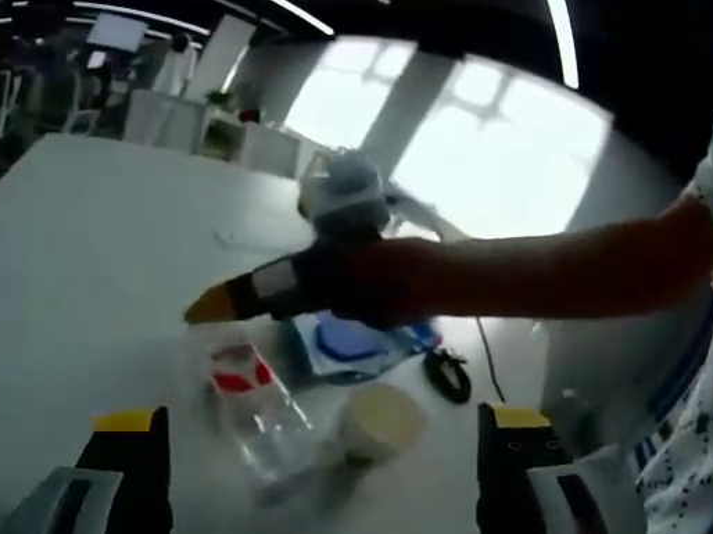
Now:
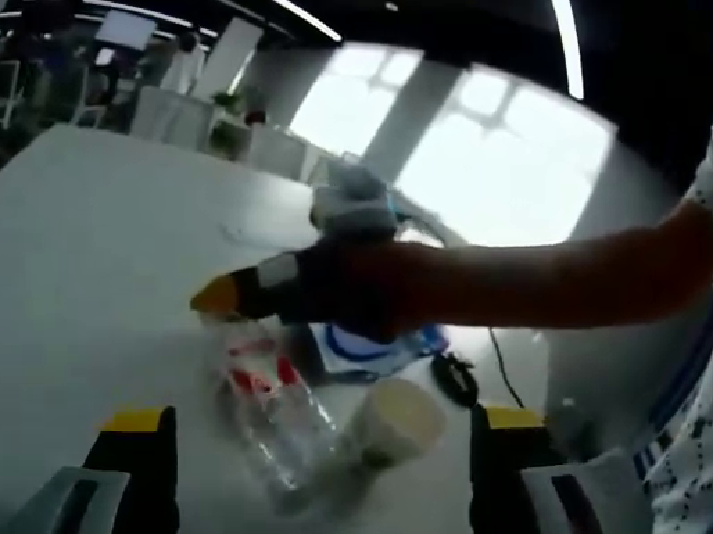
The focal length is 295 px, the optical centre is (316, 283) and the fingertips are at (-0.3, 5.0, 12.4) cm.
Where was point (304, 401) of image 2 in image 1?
[282, 402]
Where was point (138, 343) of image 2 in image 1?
[133, 350]
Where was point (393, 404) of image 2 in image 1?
[368, 408]
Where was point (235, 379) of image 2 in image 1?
[217, 381]
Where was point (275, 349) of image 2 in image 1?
[253, 353]
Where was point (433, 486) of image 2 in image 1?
[419, 484]
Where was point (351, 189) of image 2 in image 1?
[342, 183]
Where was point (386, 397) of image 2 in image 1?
[362, 401]
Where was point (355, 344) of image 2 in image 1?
[344, 344]
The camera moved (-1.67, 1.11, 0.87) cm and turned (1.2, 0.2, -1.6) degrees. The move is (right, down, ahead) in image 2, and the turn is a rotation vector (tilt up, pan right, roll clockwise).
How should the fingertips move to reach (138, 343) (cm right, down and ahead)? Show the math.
Same point in image 1: (133, 350)
Lens distortion: too large to triangulate
Depth: about 21.7 cm
Right of the camera: about -15.4 cm
Down from the camera: about 5.1 cm
From the fingertips = (right, down, depth) - fingertips = (-15.4, 5.1, 21.7) - (-0.3, 5.0, 12.4) = (-15.1, 0.1, 9.3) cm
Between the fingers? no
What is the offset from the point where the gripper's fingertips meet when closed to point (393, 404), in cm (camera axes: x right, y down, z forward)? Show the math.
Same point in image 1: (368, 408)
Lens distortion: small
With the camera's turn undone = (368, 408) rotated by (-1.2, -0.2, 1.6) degrees = (364, 417)
Shift in x = 364 - 393 = -29 px
Pixels from centre = 364 - 316 = 48 px
Depth = (focal length * move right - pixels from centre * move ahead) / shift = (295 * (-1.67) - 48 * 0.87) / (-29) = (-492.65 - 41.76) / (-29) = -534.41 / (-29) = 18.4 cm
Right of the camera: about 5.2 cm
Down from the camera: about 8.2 cm
From the fingertips = (right, down, depth) - fingertips = (5.2, 8.2, 18.4) - (-0.3, 5.0, 12.4) = (5.5, 3.2, 6.0) cm
Between the fingers? no
